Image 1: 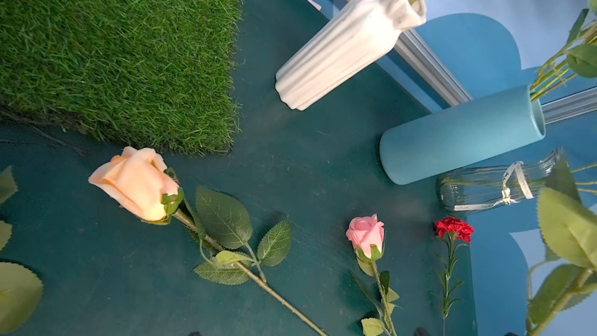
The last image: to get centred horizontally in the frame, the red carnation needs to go left.
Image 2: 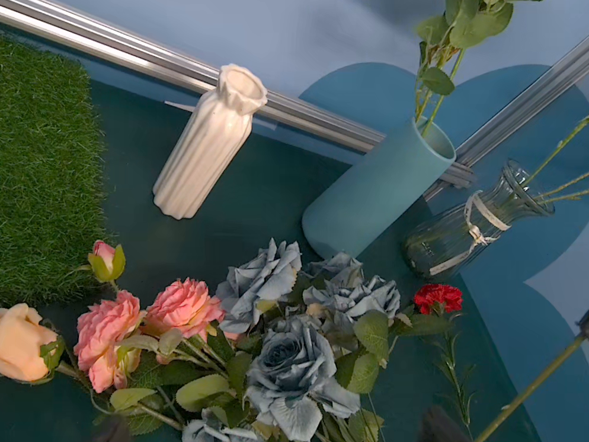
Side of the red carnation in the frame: right.
